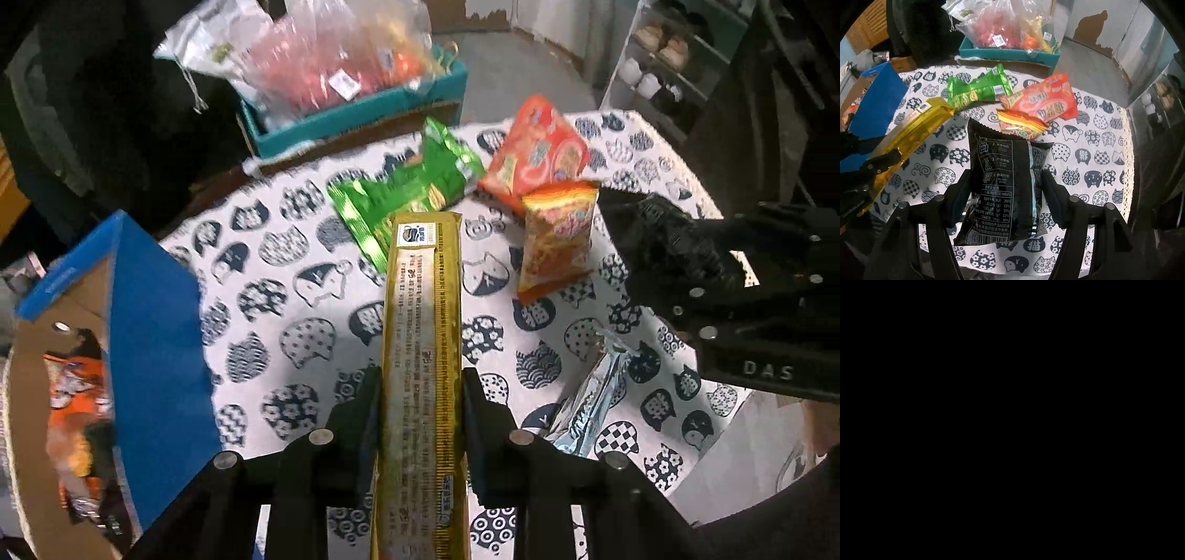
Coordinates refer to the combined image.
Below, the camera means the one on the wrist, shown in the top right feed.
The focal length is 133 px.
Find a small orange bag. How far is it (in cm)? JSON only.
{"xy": [1021, 126], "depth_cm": 18.7}
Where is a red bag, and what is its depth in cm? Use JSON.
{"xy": [1045, 101], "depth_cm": 22.1}
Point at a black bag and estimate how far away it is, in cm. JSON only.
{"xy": [1006, 183], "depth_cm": 8.4}
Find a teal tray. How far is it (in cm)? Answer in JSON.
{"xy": [1008, 55], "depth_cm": 37.6}
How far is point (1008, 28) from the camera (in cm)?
31.4
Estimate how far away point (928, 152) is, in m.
0.228
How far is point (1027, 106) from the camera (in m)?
0.224
